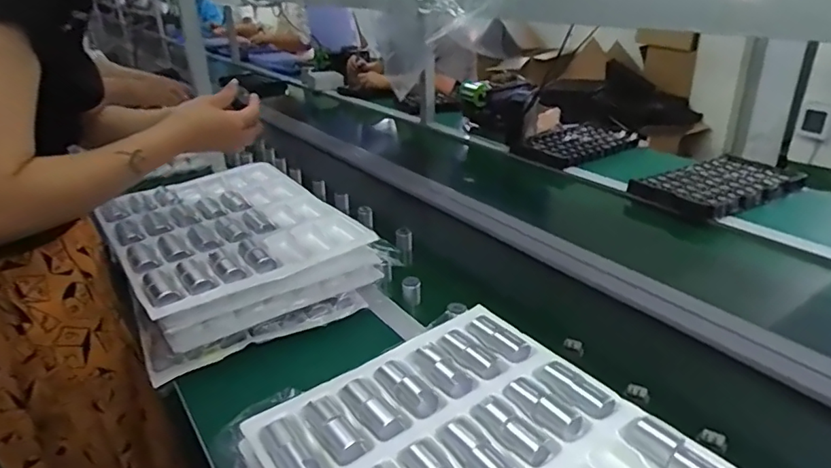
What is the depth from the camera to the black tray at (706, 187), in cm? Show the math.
Opposite edges: (627, 191), (806, 175)
Physical span parallel to the image plane ≈ 41.7 cm
Span in the image = √((806 − 627)² + (191 − 175)²) = 180 px
Focal length ≈ 540 px
Depth = focal length × physical span / span in the image = 540 × 41.7 / 180 = 125.1 cm
